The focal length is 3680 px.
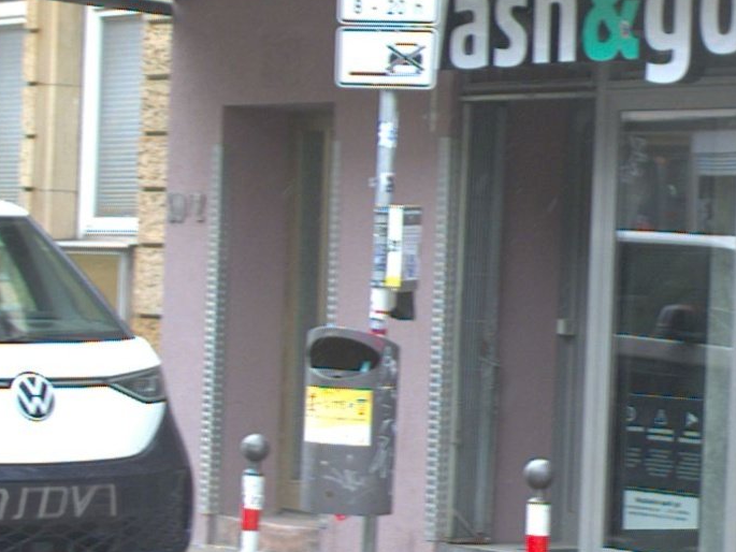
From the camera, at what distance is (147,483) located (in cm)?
1601

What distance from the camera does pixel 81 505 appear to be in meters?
15.8

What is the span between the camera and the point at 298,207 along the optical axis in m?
20.1

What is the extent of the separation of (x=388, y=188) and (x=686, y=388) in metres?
2.07

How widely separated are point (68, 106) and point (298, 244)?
2.55m

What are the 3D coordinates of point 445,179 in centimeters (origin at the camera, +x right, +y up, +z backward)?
(39, 48, -1839)

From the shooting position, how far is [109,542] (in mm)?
16123

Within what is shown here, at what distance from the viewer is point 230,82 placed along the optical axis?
793 inches

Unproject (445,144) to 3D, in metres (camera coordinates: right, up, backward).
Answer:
(0.39, 0.65, -18.38)

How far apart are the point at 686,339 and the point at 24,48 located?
221 inches

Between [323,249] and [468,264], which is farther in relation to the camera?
[323,249]

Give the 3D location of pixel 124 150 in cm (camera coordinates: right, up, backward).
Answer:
(-145, 74, -2212)

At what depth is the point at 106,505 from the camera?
15.9 m

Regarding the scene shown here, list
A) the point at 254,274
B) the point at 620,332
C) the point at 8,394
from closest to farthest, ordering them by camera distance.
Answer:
the point at 8,394
the point at 620,332
the point at 254,274

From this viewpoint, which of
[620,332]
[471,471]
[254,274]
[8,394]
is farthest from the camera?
[254,274]

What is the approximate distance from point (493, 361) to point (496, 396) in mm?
178

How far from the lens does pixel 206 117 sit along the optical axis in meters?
20.3

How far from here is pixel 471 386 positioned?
18158mm

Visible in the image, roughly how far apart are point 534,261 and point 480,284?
346 millimetres

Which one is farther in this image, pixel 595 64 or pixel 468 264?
pixel 468 264

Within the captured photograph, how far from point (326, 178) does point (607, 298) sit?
2.17 m

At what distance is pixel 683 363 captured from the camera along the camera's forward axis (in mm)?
19722

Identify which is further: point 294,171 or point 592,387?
point 294,171
